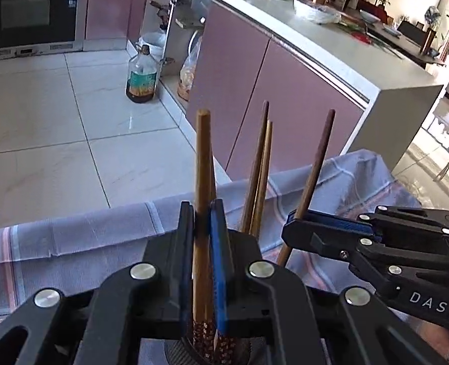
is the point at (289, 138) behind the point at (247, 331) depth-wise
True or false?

True.

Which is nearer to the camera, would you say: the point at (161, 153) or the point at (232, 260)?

The point at (232, 260).

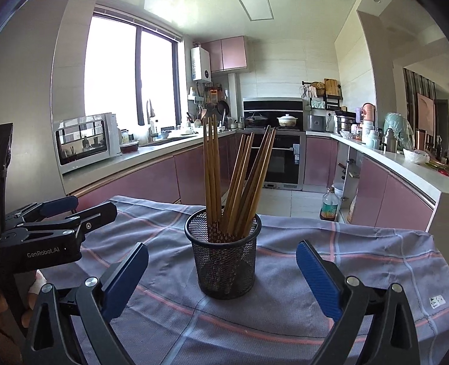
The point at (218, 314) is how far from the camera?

7 in.

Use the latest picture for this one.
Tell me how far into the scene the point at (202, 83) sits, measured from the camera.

97 in.

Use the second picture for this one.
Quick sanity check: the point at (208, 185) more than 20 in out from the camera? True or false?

False.

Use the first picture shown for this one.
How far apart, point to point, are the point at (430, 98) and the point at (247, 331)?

49 in.

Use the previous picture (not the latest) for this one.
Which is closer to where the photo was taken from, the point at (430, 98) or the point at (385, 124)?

The point at (385, 124).

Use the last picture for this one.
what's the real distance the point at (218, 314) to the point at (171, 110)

96 in.

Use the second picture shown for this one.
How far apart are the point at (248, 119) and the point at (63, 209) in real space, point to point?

97 in.

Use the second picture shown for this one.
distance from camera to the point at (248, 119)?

95 in.

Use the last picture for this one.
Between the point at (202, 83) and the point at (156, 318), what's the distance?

112 in.

